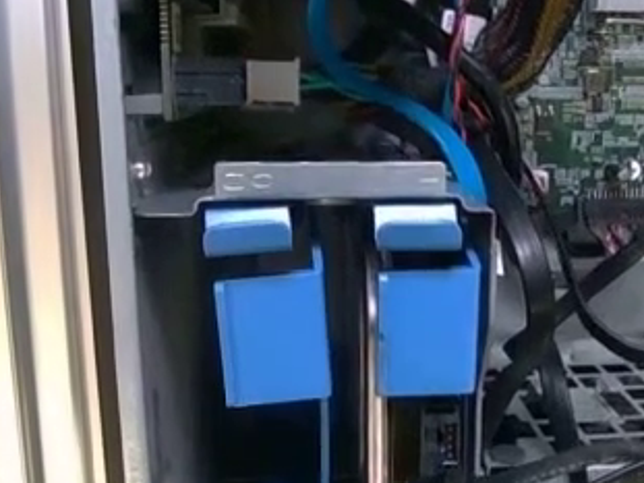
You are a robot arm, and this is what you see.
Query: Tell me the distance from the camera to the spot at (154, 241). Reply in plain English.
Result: The distance between the lens and the spot at (154, 241) is 6 inches.
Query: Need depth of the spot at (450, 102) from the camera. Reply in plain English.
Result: The camera sees the spot at (450, 102) at a depth of 8 inches.
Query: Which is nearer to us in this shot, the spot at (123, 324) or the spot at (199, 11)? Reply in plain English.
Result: Of the spot at (199, 11) and the spot at (123, 324), the one nearer the lens is the spot at (123, 324).
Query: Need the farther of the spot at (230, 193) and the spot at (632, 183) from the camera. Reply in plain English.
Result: Depth comparison of the spot at (230, 193) and the spot at (632, 183): the farther is the spot at (632, 183).
